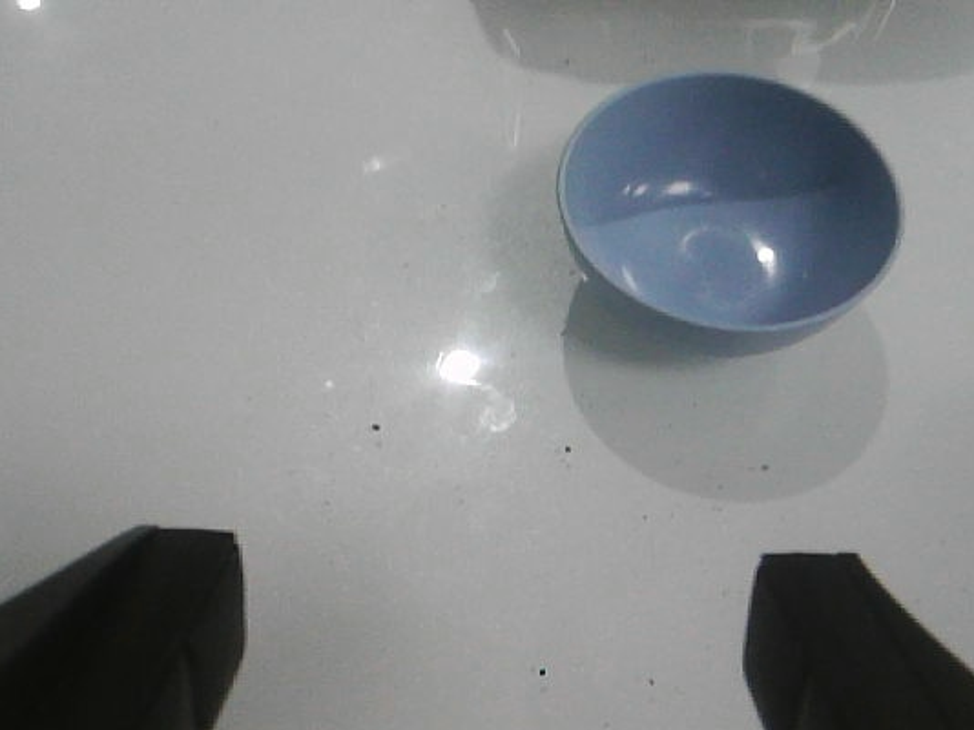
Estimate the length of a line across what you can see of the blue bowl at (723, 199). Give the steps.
Actual size ≈ 13.2 cm
Edges: (572, 138), (883, 264)
Size in pixels = √((883 − 572)² + (264 − 138)²) = 336 px
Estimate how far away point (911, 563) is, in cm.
33.7
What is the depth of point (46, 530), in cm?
34.2
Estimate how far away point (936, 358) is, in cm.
38.1
